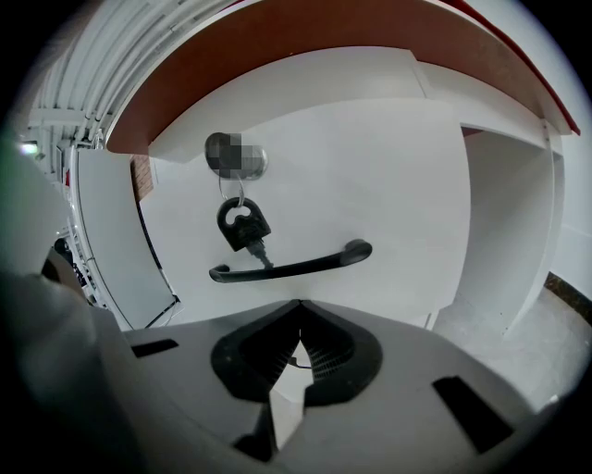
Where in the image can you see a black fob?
(244,225)

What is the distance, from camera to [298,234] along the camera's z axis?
10.9cm

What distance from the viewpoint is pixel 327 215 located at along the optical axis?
10.3cm

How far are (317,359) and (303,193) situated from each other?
0.125 meters

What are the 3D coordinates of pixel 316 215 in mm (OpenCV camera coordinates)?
(14, -14, 105)

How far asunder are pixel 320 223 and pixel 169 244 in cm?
18.8

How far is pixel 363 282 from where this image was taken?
0.108 m

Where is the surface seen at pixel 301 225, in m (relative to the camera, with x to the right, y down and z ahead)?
(0.002, -0.006, 0.108)

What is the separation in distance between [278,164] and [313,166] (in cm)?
2.7

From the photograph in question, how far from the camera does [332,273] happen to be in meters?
0.110

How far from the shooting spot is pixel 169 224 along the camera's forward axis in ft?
0.445

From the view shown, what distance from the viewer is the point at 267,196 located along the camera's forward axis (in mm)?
108

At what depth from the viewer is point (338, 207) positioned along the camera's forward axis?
0.331 feet

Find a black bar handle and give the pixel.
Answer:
(290,266)

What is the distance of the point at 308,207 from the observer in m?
0.105

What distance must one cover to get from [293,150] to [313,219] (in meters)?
0.056
